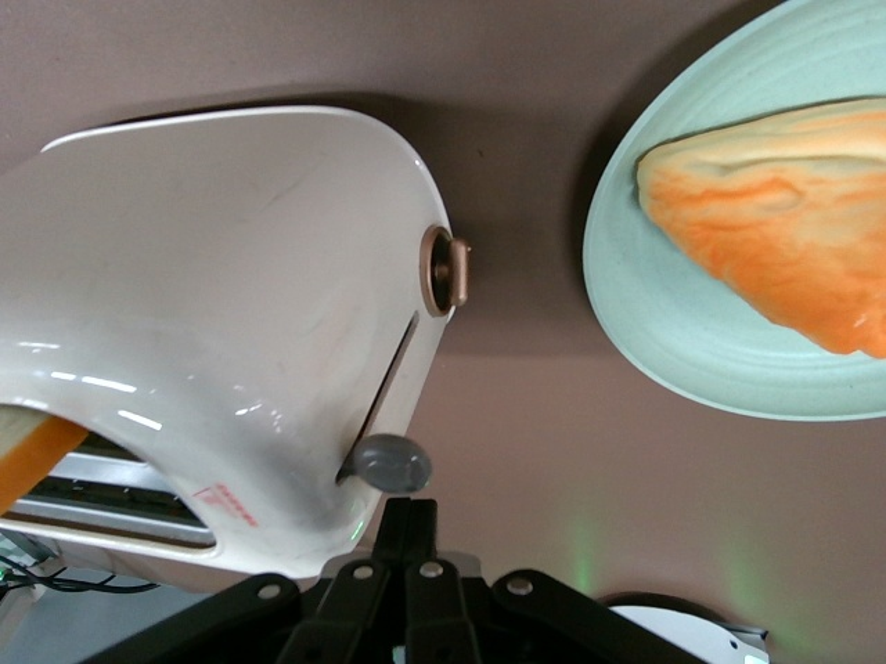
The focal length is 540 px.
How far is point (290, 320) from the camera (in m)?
0.15
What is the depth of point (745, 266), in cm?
19.7
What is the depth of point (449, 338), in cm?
32.2
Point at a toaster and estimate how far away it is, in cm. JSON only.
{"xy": [231, 284], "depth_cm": 14.6}
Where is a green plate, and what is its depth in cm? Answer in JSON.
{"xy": [674, 321], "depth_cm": 26.6}
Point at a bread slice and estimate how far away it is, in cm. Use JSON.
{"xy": [773, 201], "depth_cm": 18.3}
